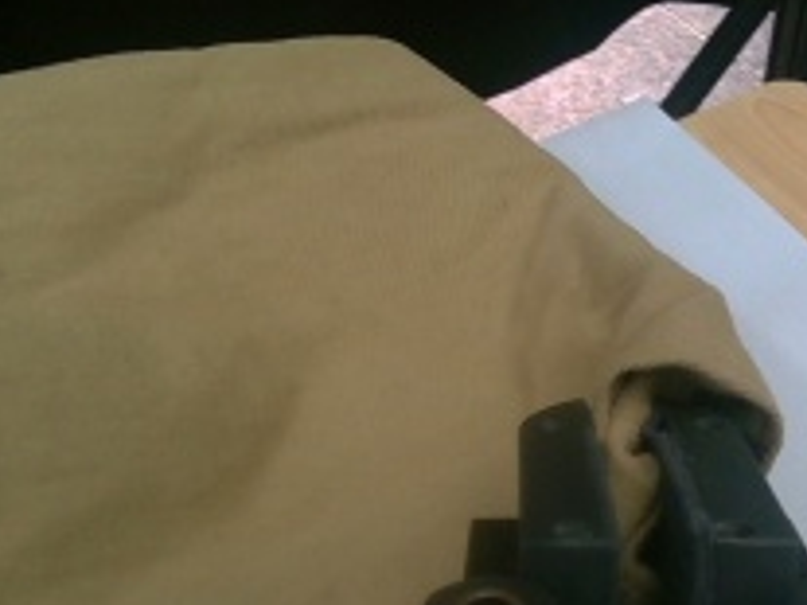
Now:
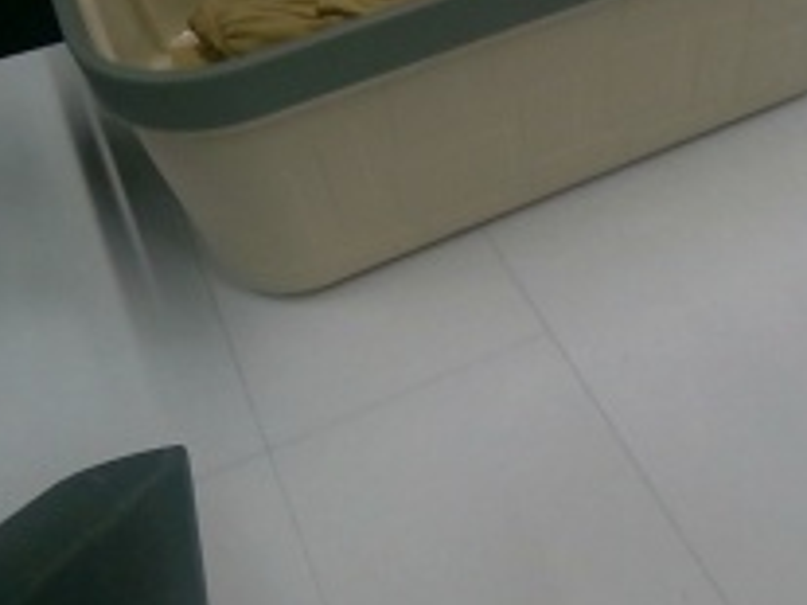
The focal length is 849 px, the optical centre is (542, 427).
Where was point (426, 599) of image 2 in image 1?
out of view
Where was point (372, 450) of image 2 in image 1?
out of view
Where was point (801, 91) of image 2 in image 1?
hidden
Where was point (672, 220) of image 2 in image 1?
out of view
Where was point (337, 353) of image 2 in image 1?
out of view
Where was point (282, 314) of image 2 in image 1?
out of view
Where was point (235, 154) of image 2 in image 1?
out of view
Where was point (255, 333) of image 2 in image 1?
out of view
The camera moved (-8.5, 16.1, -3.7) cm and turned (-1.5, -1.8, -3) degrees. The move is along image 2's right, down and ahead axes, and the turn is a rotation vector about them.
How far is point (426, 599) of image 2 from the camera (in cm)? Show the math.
Match in image 1: out of view, so can't triangulate
Estimated depth ≈ 21.7 cm
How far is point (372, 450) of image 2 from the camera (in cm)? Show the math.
Match in image 1: out of view, so can't triangulate
Estimated depth ≈ 24.3 cm
